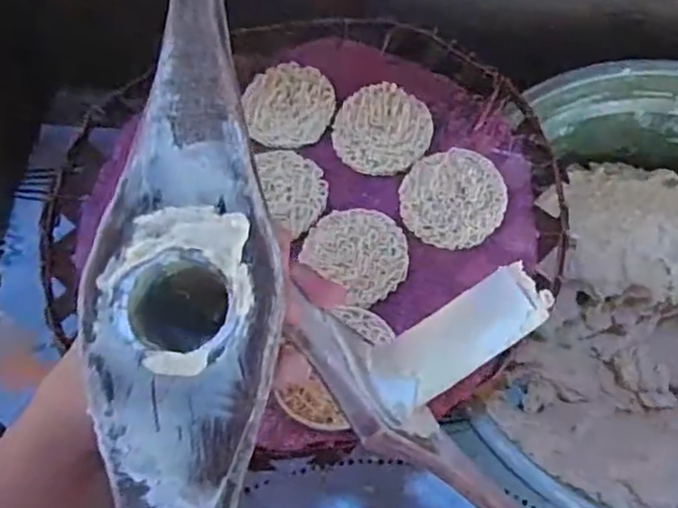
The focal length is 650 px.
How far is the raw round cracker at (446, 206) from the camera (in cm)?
48.8
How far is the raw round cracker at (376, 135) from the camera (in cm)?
51.7
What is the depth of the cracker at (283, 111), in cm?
52.9
